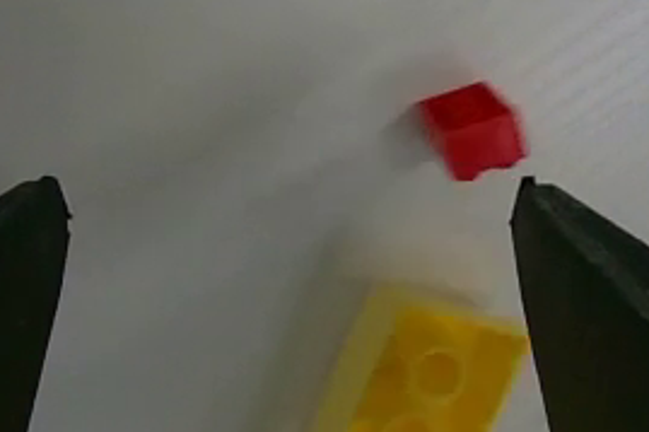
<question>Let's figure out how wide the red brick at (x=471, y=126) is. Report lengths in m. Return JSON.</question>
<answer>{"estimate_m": 0.016}</answer>
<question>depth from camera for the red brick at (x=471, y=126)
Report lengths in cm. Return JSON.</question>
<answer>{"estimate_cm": 18.2}</answer>
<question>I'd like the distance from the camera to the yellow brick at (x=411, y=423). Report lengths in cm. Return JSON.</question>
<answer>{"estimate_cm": 19.9}</answer>
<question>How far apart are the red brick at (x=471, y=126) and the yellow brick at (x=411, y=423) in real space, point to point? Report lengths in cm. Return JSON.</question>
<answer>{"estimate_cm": 6.7}</answer>
